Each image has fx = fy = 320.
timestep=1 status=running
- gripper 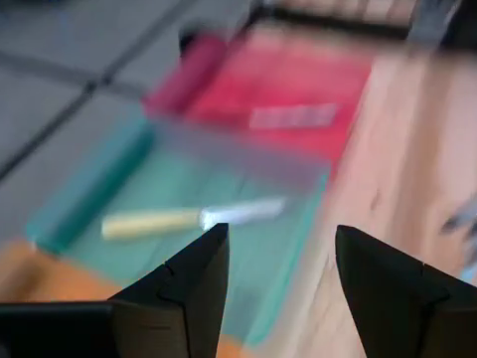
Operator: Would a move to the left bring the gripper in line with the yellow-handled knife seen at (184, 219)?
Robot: Yes
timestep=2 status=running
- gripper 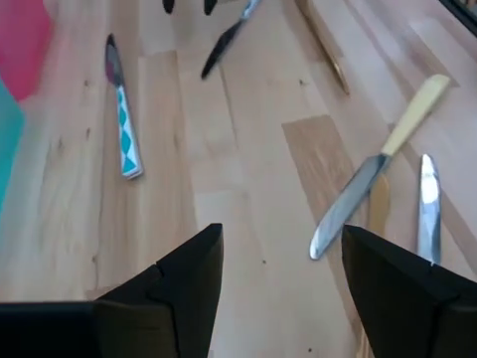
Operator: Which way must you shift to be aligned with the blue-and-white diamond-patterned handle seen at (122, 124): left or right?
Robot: Left
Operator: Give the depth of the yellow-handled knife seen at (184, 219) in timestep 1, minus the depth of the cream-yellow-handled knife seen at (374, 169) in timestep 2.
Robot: 11.2 cm
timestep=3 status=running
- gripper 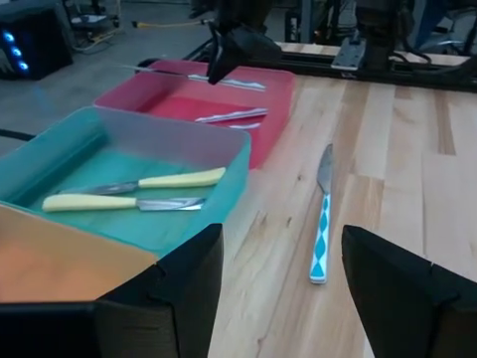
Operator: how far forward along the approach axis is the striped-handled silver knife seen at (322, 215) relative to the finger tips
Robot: Approximately 21.7 cm
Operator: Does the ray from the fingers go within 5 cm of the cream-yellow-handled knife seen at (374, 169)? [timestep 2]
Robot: No
